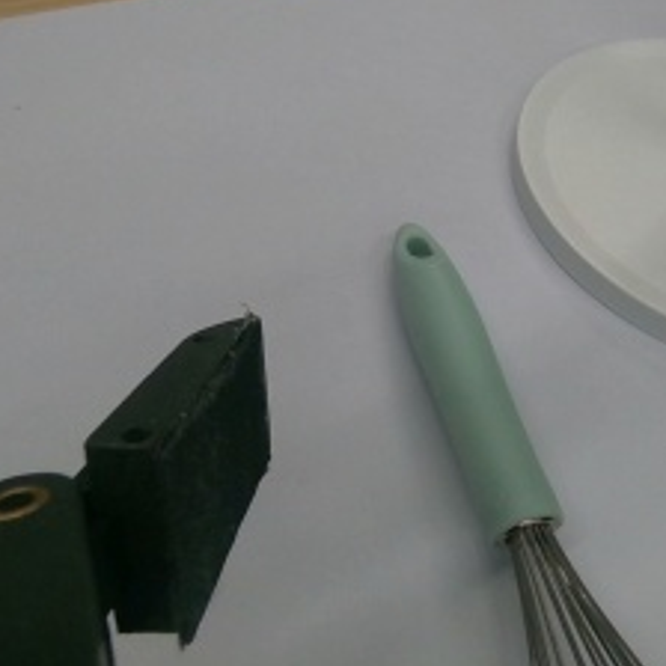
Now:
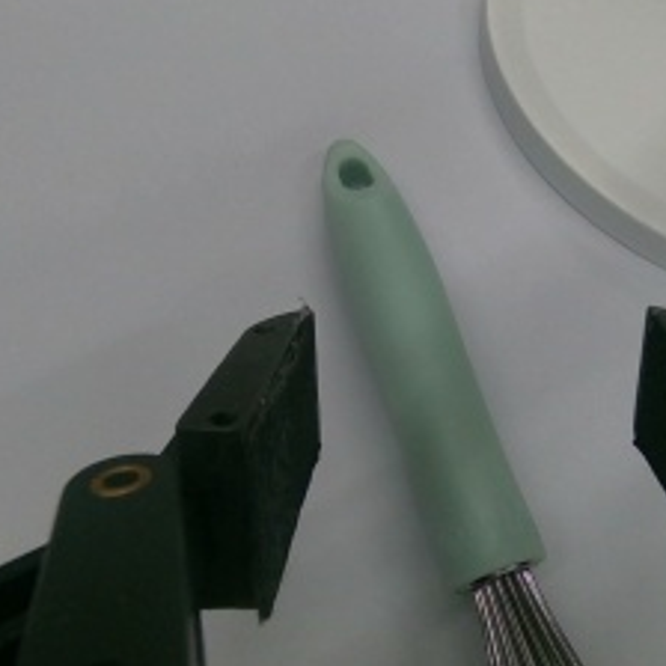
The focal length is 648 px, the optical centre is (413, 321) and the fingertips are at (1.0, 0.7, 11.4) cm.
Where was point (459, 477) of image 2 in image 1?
[499, 453]
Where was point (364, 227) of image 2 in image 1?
[427, 284]
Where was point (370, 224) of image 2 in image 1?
[432, 282]
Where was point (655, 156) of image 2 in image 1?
[648, 252]
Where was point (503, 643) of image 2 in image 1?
[543, 600]
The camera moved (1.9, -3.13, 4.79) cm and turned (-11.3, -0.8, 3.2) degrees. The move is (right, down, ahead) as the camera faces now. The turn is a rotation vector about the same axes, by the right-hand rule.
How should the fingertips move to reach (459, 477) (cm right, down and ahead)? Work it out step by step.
Match in image 1: (499, 453)
Lens distortion: small
Corrected for the turn = (499, 453) rotated by (11.3, 0.8, -3.2) degrees = (510, 318)
Disparity in y = 318 − 477 = -159 px
Pixels from centre = 318 − 321 = -3 px
Depth = (focal length × move down − pixels from centre × move ahead) ÷ disparity = (648 × (-3.13) − (-3) × 4.79) ÷ (-159) = (-2028.24 − (-14.37)) ÷ (-159) = -2013.87 ÷ (-159) = 12.7 cm
Right of the camera = (x − centre x) × depth ÷ focal length = (459 − 413) × 12.7 ÷ 648 = 0.9 cm
Down from the camera = (y − centre y) × depth ÷ focal length = (477 − 321) × 12.7 ÷ 648 = 3.1 cm
Offset = (right, down, depth) − fingertips = (0.9, 3.1, 12.7) − (1.0, 0.7, 11.4) = (-0.1, 2.4, 1.3) cm
Between the fingers? no
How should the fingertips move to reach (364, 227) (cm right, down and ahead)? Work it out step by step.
Match in image 1: (427, 284)
Lens distortion: small
Corrected for the turn = (427, 284) rotated by (11.3, 0.8, -3.2) degrees = (431, 152)
Disparity in y = 152 − 227 = -75 px
Pixels from centre = 152 − 321 = -169 px
Depth = (focal length × move down − pixels from centre × move ahead) ÷ disparity = (648 × (-3.13) − (-169) × 4.79) ÷ (-75) = (-2028.24 − (-809.51)) ÷ (-75) = -1218.73 ÷ (-75) = 16.2 cm
Right of the camera = (x − centre x) × depth ÷ focal length = (364 − 413) × 16.2 ÷ 648 = -1.2 cm
Down from the camera = (y − centre y) × depth ÷ focal length = (227 − 321) × 16.2 ÷ 648 = -2.4 cm
Offset = (right, down, depth) − fingertips = (-1.2, -2.4, 16.2) − (1.0, 0.7, 11.4) = (-2.2, -3.1, 4.8) cm
Between the fingers? no
